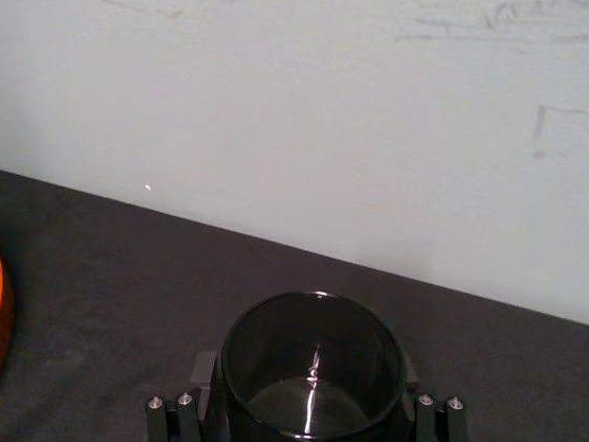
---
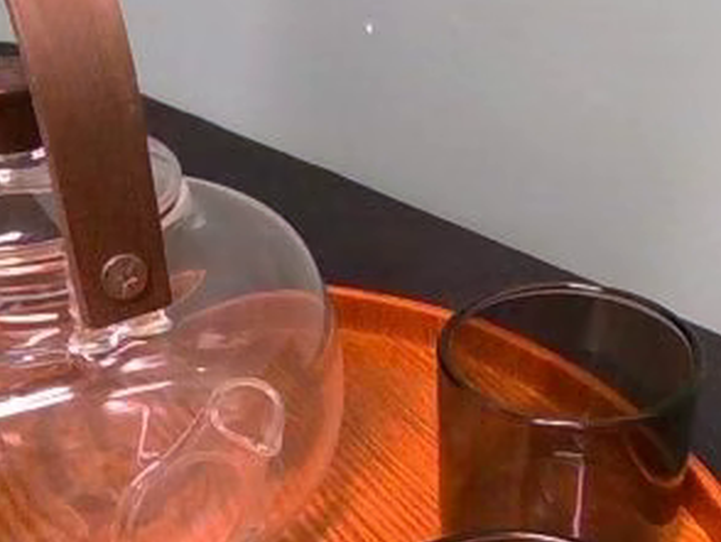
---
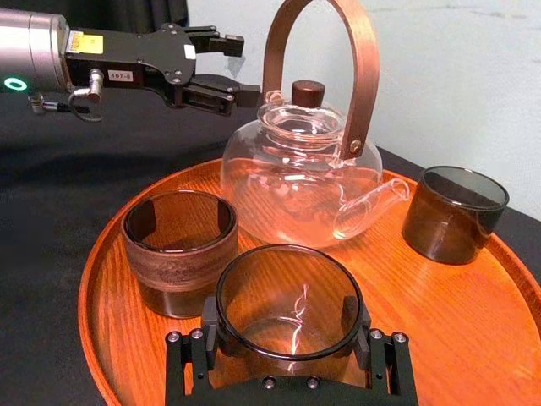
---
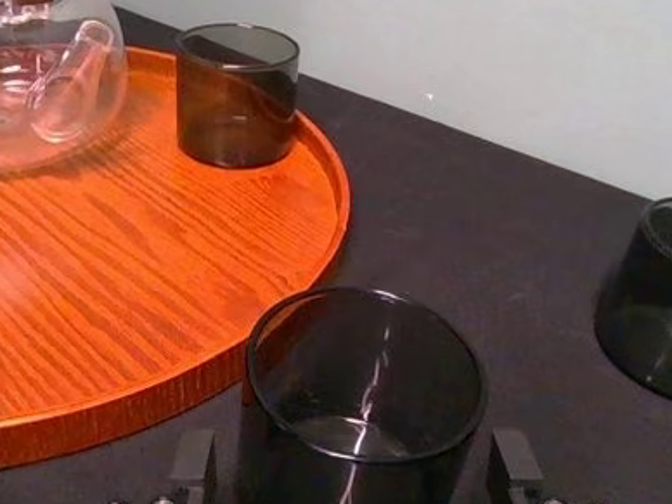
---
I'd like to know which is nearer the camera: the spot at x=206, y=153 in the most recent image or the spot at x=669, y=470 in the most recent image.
The spot at x=669, y=470 in the most recent image.
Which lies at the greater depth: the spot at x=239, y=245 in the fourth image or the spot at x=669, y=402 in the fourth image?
The spot at x=239, y=245 in the fourth image.
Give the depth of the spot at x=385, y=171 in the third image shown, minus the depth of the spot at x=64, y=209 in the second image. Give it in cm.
18.6 centimeters.
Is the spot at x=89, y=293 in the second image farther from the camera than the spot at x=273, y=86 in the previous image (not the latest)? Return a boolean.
False
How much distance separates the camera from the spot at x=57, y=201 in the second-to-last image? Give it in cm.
32.6 centimeters.
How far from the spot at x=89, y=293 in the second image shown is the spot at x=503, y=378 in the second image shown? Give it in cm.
11.3 centimeters.
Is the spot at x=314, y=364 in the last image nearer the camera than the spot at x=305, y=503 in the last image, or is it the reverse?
The spot at x=305, y=503 in the last image.
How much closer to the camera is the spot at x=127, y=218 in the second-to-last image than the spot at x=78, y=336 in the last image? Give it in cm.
4.5 centimeters.
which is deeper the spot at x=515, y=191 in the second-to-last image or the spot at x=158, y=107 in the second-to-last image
The spot at x=158, y=107 in the second-to-last image.
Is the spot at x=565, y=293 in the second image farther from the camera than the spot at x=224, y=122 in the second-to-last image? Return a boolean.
False
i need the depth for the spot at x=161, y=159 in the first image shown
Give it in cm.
31.5 centimeters.
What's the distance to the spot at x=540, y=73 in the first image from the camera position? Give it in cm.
20.7 centimeters.
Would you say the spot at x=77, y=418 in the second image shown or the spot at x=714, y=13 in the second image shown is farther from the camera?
The spot at x=714, y=13 in the second image shown.
